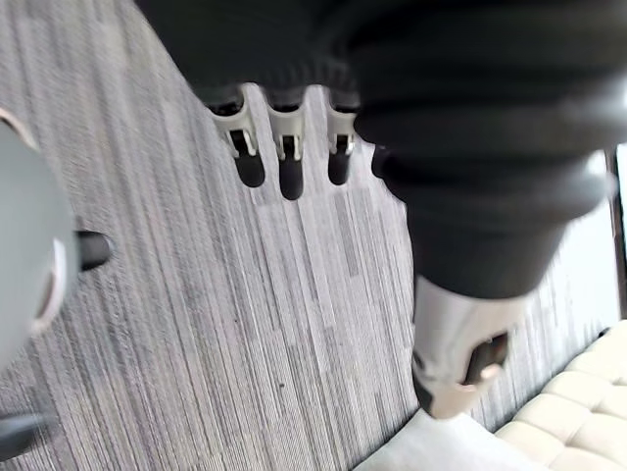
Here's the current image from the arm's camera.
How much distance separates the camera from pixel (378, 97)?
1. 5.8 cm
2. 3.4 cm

1

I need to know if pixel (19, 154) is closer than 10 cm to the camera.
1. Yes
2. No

2

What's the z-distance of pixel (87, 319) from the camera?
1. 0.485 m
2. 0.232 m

1

